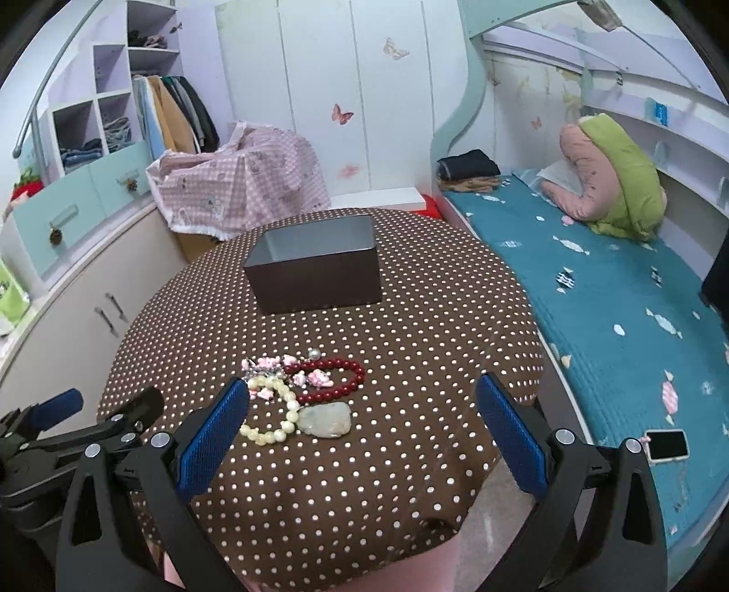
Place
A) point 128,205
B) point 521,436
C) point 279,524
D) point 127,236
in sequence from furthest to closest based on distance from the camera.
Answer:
point 128,205 > point 127,236 > point 279,524 > point 521,436

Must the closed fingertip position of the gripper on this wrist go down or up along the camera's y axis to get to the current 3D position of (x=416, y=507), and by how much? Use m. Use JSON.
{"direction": "down", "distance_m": 0.095}

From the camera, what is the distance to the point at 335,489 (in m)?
0.161

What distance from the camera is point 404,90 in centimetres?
123.1

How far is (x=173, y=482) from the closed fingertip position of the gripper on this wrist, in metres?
0.094

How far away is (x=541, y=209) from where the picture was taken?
1.117 metres

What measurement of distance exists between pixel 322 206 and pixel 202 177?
68.1cm

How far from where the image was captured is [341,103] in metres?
1.286

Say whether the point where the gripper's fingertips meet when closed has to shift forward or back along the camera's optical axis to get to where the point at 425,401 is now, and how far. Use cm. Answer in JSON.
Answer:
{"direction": "forward", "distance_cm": 7.8}

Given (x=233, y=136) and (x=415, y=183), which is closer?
(x=233, y=136)

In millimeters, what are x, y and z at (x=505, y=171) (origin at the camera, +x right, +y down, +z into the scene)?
(930, -840, 1482)

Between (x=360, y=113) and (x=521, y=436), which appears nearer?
(x=521, y=436)

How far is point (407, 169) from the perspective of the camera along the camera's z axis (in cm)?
154.3

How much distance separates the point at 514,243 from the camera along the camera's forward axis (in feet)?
2.957

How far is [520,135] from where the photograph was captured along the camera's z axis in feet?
4.303

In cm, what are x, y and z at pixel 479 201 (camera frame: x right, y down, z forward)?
(57.7, -48.9, 121.5)

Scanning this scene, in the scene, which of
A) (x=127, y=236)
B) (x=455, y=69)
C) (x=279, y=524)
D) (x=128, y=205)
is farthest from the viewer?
(x=455, y=69)

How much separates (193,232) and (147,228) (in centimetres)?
20.0

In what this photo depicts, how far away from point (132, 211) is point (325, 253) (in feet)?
3.626

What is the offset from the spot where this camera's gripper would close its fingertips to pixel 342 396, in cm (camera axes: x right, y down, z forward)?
(-1.5, 4.0, 9.4)

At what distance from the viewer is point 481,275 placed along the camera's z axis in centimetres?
32.2

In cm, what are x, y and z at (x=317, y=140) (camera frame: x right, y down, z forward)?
(-24.5, -93.5, 142.2)

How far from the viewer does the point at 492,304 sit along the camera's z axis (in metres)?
0.279

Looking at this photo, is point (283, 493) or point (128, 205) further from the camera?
point (128, 205)

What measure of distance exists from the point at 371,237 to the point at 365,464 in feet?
0.694

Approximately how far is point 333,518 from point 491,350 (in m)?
0.191

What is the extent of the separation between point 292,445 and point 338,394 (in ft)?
0.186
